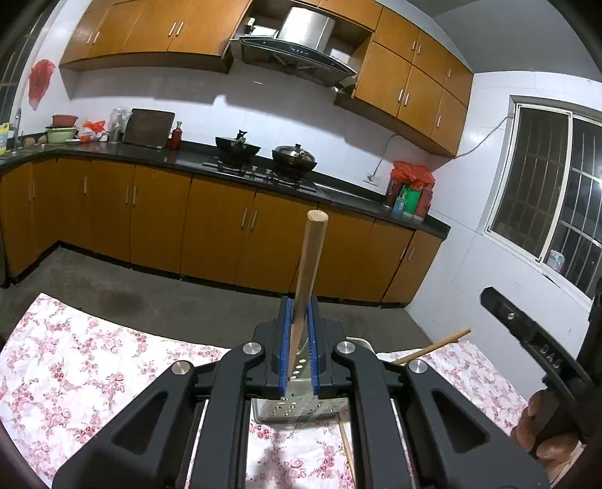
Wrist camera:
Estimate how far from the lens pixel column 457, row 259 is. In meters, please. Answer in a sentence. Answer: Seen from the camera, pixel column 457, row 259 lies at a depth of 1.553 meters.
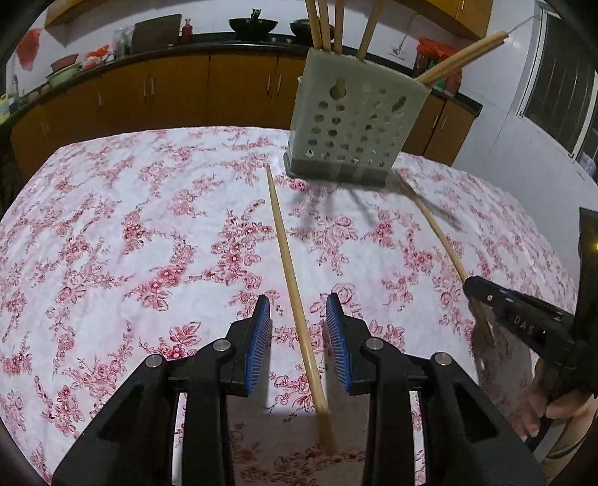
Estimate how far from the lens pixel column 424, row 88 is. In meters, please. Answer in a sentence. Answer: Seen from the camera, pixel column 424, row 88 lies at a depth of 0.173 meters.
